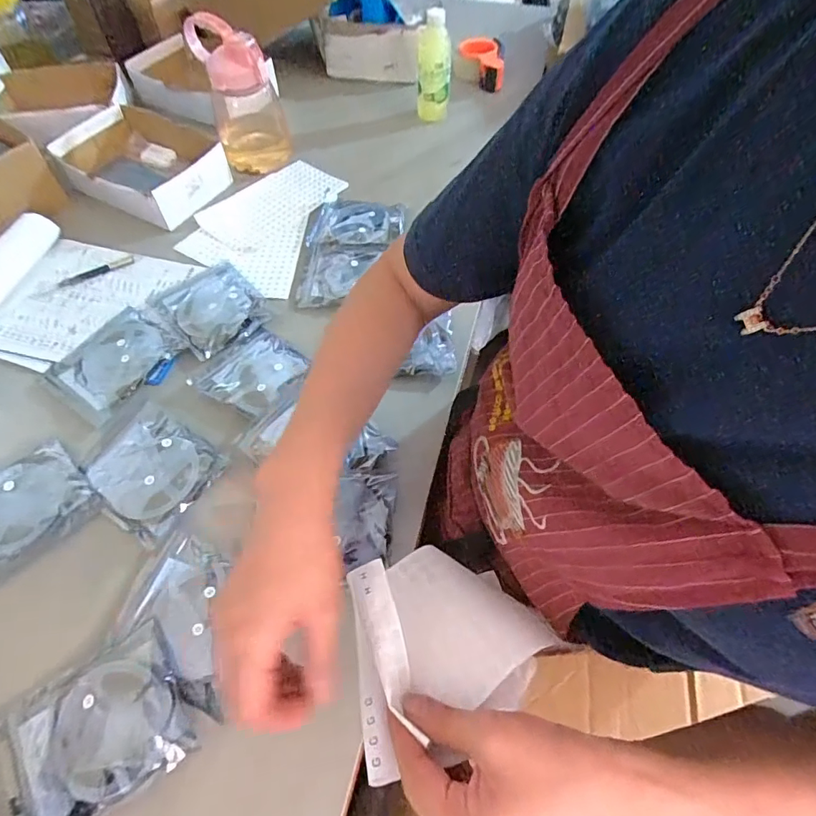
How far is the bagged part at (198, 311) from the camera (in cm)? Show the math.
Opposite edges: (171, 334), (249, 282)
Real size ≈ 13.1 cm
Size in the image = √((249 − 171)² + (334 − 282)²) = 94 px
Focal length ≈ 480 px
Depth = focal length × real size / size in the image = 480 × 13.1 / 94 = 66.9 cm
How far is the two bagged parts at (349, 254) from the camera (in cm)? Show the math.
Opposite edges: (391, 205), (299, 308)
Real size ≈ 21.0 cm
Size in the image = √((391 − 299)² + (308 − 205)²) = 138 px
Depth = focal length × real size / size in the image = 480 × 21.0 / 138 = 73.0 cm
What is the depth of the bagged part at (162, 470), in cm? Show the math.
Opposite edges: (190, 426), (111, 516)
Real size ≈ 13.4 cm
Size in the image = √((190 − 111)² + (516 − 426)²) = 120 px
Depth = focal length × real size / size in the image = 480 × 13.4 / 120 = 53.6 cm
